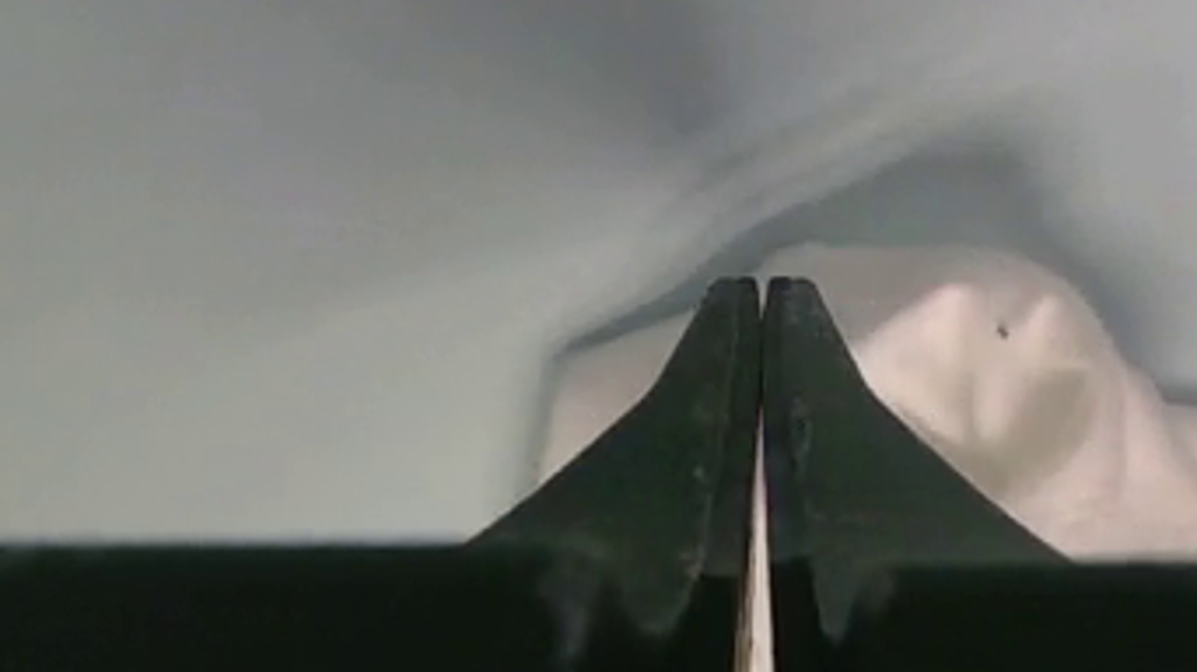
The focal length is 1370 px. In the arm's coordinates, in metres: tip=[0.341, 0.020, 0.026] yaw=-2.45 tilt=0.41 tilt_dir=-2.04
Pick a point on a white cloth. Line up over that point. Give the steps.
White cloth: at (978, 344)
Spot straight below the gripper: (708, 205)
Offset right in the image ≈ 0.031 m
Offset up in the image ≈ -0.024 m
Image right, in the arm's axes = (cos(yaw), sin(yaw)) = (cos(-2.45), sin(-2.45)) = (-0.770, -0.638)
Image up, in the arm's axes = (-sin(yaw), cos(yaw)) = (0.638, -0.770)
Move = offset right × image right + offset up × image up = 0.031 × (-0.770, -0.638) + (-0.024) × (0.638, -0.770) = (-0.039, -0.001) m
New position = tip + move = (0.341, 0.020) + (-0.039, -0.001) = (0.302, 0.019) m
Length of the move = √((-0.039)² + (-0.001)²) = 0.039 m
Already lined up (within 0.02 m)? 0.039 ≥ 0.02, so no
